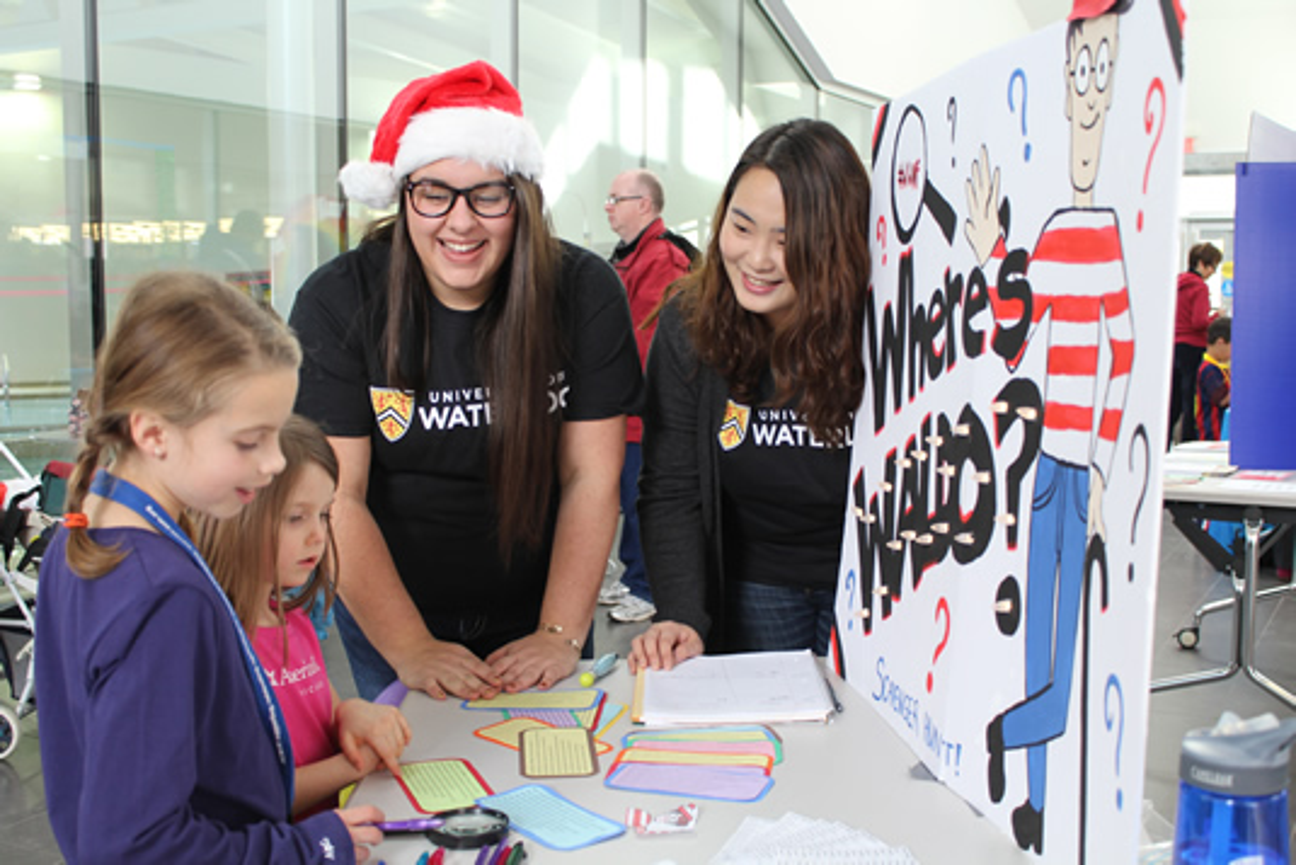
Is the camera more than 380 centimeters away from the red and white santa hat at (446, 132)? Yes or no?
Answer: No.
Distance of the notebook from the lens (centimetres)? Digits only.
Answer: 237
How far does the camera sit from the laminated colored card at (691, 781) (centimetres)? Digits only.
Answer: 213
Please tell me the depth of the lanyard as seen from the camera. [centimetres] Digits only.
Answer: 188
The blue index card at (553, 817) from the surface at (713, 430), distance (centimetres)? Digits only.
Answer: 74
